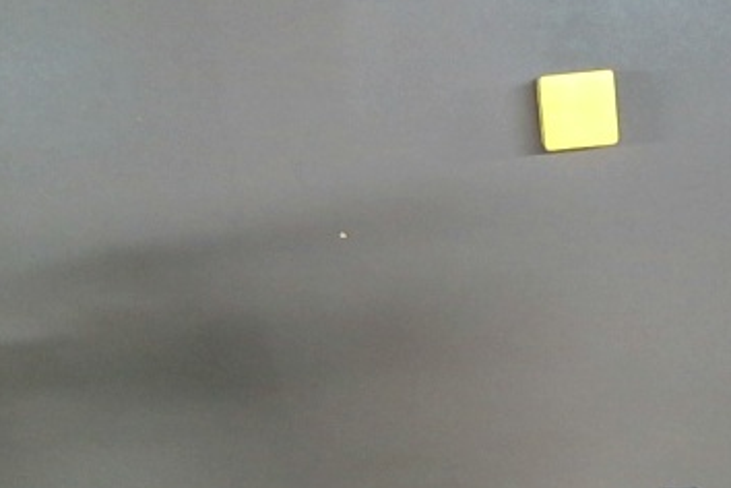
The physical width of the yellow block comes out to 5.0 centimetres.
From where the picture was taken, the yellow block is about 52.8 centimetres away.
